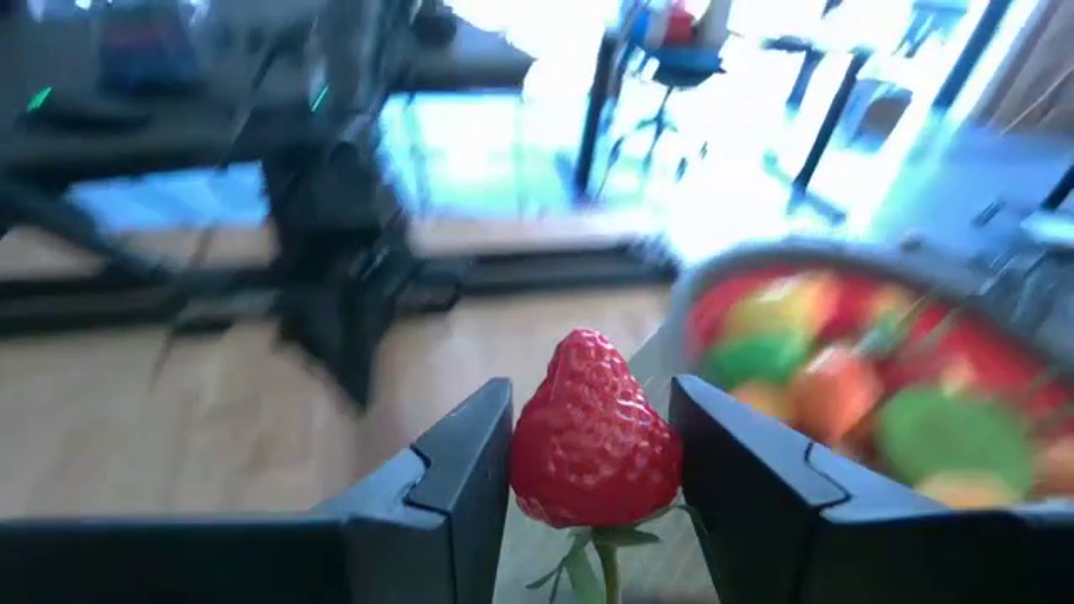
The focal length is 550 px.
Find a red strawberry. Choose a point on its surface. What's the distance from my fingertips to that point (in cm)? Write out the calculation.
Where the fingertips would meet: at (601, 394), depth ≈ 10.9 cm
Red strawberry: at (591, 440), depth ≈ 8.3 cm
Forward = object depth - fingertip depth = 8.3 - 10.9 = -2.6 cm
Right of the fingertips ≈ -0.4 cm
Down from the fingertips ≈ 0.3 cm
Total distance = sqrt(forward^2 + right^2 + down^2) = sqrt((-2.6)^2 + (-0.4)^2 + 0.3^2) = 2.6 cm
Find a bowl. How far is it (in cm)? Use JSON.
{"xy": [856, 378], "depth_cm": 20.8}
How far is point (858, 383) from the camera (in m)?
0.206
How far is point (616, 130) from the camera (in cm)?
330.2
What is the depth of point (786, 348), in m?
0.232
